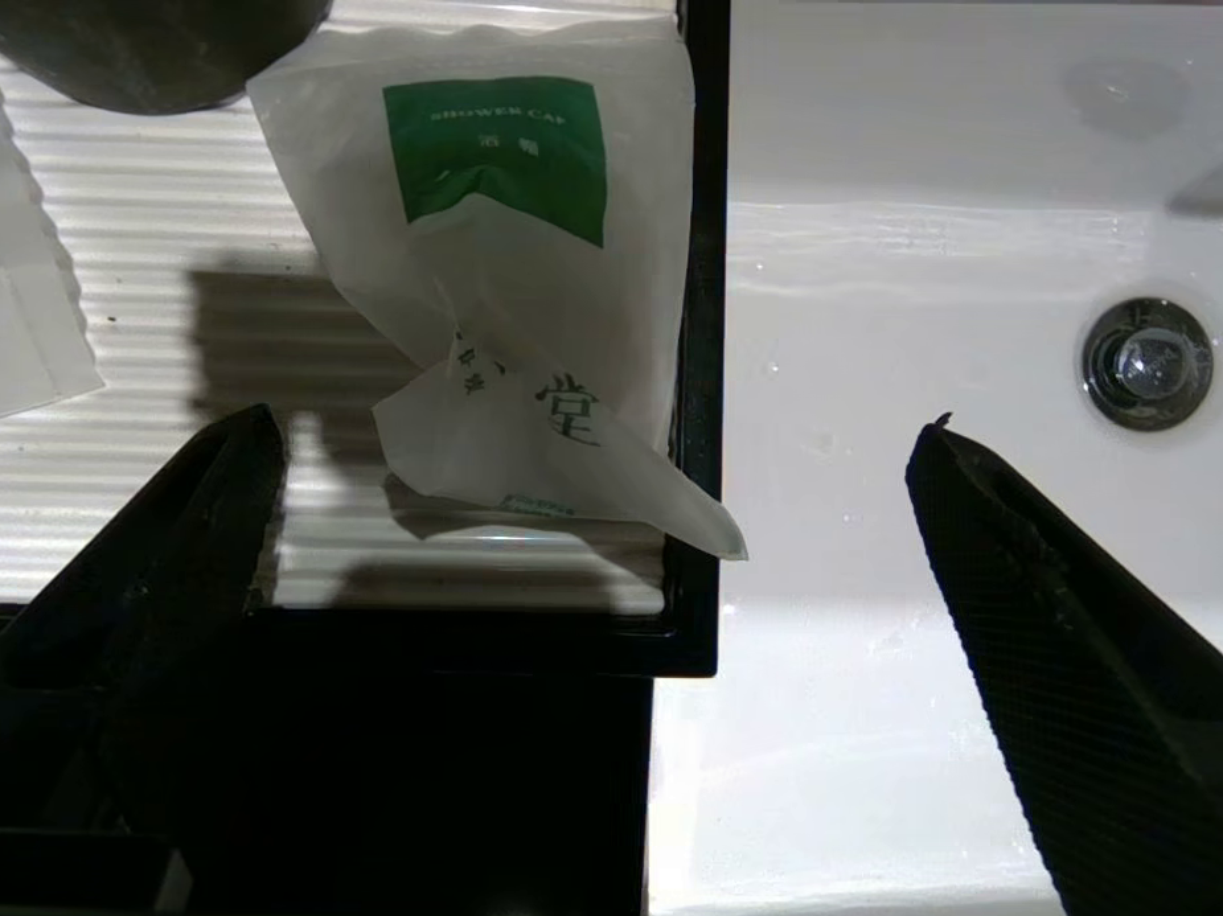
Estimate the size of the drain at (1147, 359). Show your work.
Real size ≈ 5.9 cm
Endpoints: (1147, 296), (1147, 431)
Apparent size = 431 - 296 = 135 px
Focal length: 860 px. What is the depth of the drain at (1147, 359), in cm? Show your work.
Depth = focal length * real size / apparent size = 860 * 5.9 / 135 = 37.6 cm
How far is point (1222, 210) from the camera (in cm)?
34.0
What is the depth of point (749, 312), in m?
0.354
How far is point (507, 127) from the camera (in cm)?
12.4
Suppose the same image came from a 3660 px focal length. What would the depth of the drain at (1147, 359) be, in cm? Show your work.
Depth = focal length * real size / apparent size = 3660 * 5.9 / 135 = 160.0 cm
